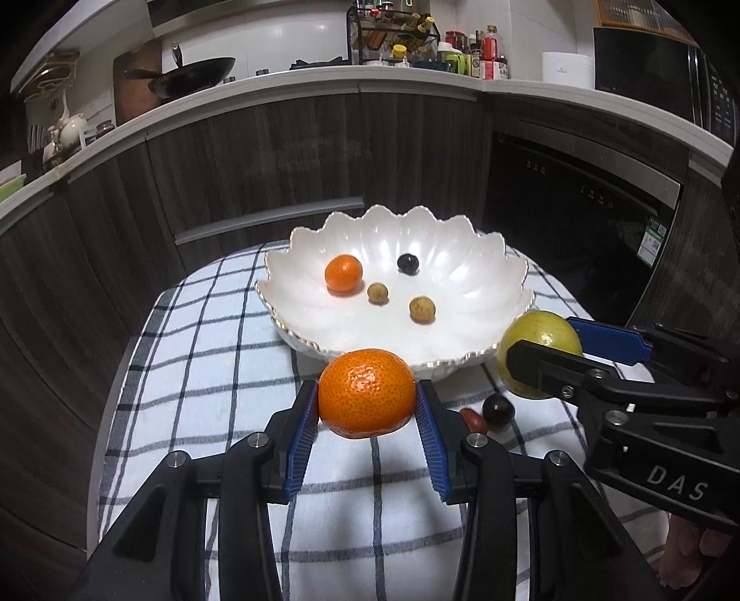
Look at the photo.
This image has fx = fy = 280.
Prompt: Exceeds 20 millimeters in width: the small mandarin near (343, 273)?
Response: yes

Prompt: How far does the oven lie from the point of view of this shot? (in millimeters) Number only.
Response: 461

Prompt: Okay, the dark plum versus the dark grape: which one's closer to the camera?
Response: dark plum

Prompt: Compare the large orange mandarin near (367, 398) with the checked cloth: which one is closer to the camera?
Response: large orange mandarin

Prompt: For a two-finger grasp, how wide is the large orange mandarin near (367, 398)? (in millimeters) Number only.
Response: 40

